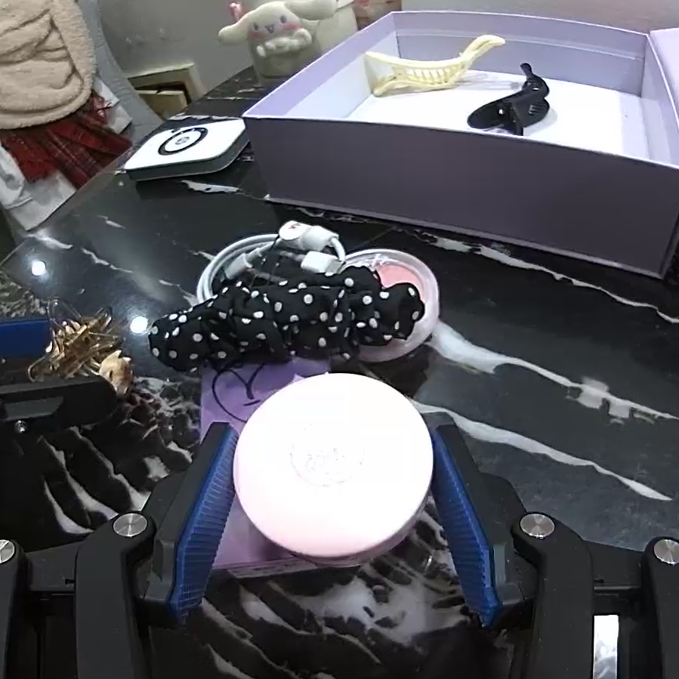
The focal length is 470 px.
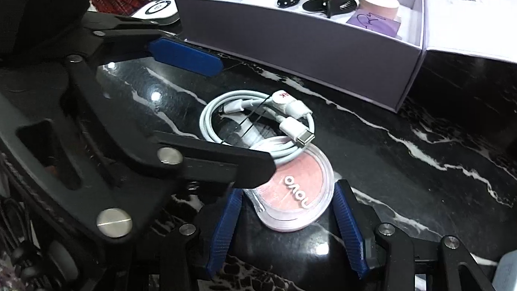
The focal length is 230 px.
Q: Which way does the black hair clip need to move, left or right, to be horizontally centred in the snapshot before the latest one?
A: Left.
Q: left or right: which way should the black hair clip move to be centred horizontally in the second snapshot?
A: Left.
